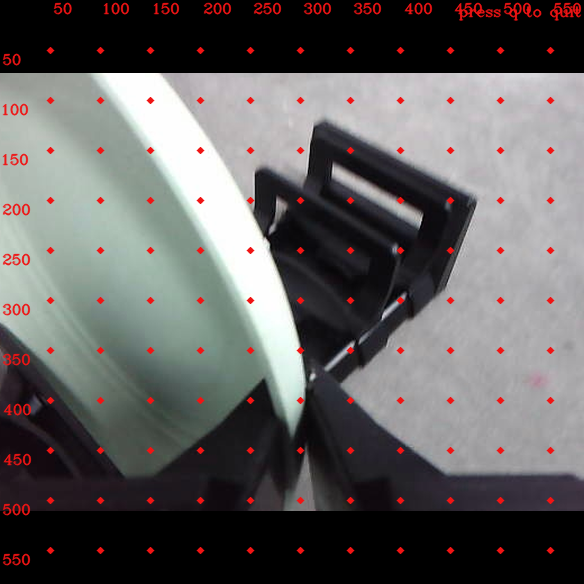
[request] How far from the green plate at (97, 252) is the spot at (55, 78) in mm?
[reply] They're about 55 mm apart.
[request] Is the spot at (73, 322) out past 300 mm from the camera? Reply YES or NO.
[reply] NO
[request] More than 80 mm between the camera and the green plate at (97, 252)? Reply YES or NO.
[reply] YES
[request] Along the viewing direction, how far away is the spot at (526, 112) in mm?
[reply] The camera is 484 mm from the spot at (526, 112).
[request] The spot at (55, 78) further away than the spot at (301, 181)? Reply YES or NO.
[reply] NO
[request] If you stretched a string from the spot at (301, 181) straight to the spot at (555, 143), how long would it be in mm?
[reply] Around 234 mm.
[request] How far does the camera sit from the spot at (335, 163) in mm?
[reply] Around 338 mm.
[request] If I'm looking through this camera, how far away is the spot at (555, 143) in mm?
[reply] It's 452 mm away.
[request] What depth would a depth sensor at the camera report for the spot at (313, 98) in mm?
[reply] Around 500 mm.
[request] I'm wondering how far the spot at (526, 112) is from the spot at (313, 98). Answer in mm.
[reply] Straight line: 204 mm.
